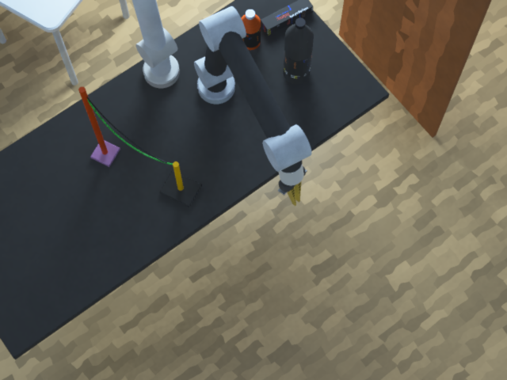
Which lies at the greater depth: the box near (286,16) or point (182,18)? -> Point (182,18) lies farther out.
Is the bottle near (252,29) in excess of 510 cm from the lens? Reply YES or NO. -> NO
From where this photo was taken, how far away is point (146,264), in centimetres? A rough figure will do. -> Depth: 290 cm.
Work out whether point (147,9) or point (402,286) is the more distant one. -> Point (402,286).
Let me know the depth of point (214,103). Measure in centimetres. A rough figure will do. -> The depth is 308 cm.
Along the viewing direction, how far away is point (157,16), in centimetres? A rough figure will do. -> Looks like 280 cm.
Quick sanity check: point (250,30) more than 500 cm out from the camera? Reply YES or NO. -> NO
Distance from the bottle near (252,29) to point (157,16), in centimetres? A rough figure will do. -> I get 37 cm.
